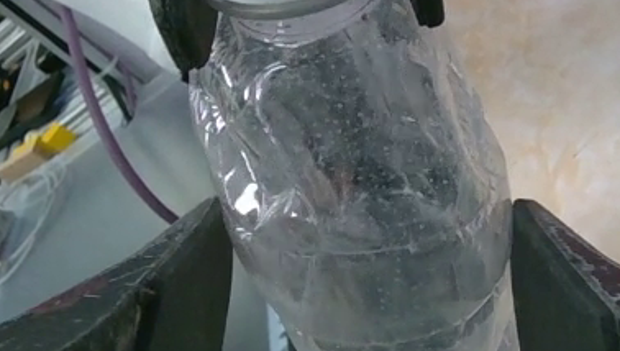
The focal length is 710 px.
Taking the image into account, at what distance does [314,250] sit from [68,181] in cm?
73.4

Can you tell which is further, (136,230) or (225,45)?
(136,230)

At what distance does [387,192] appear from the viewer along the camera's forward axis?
0.374ft

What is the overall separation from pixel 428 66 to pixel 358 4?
16 millimetres

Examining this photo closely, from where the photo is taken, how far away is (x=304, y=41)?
0.336 ft

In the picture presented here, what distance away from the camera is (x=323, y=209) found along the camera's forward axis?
0.380 ft

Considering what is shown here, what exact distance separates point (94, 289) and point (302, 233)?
33mm

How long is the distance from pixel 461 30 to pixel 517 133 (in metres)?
0.120

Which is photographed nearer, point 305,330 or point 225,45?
point 225,45

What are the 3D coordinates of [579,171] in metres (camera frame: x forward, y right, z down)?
(0.372, 0.147, -0.002)

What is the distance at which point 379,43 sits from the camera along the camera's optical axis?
0.342 ft

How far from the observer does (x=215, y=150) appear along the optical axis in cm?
11.9

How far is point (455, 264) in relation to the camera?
0.122 metres

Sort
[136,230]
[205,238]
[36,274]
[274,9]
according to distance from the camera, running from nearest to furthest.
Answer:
[274,9], [205,238], [136,230], [36,274]

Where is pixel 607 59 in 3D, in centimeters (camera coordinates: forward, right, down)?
(39.8, 17.6, -6.8)

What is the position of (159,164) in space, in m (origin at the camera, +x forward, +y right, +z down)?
(0.692, -0.139, -0.012)

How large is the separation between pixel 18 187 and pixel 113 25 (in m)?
0.512

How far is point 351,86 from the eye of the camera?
0.348 ft

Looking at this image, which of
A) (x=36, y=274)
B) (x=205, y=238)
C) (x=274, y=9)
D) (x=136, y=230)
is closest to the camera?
(x=274, y=9)

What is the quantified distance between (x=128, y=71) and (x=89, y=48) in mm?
49

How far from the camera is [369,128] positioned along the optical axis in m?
0.109

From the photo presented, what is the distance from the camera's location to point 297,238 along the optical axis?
0.389 feet
